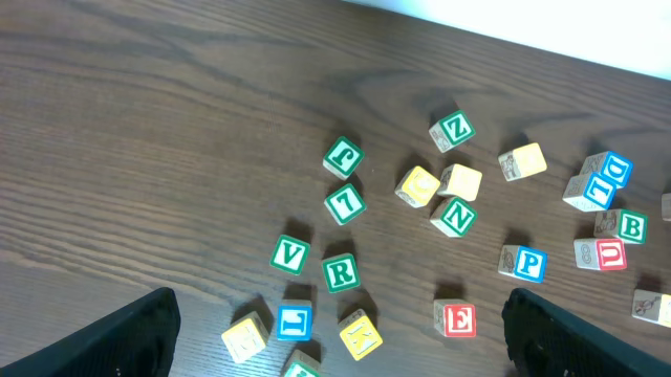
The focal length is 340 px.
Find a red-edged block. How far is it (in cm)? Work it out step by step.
Location: (611, 254)
Edge pixels: (611, 239), (611, 269)
Apparent size = 269 - 239 = 30 px
Real size: about 3.0 cm
Depth = focal length * real size / apparent size = 340 * 3.0 / 30 = 34.0 cm
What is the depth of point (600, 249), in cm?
34.1
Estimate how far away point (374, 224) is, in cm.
35.8
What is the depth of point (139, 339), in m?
0.08
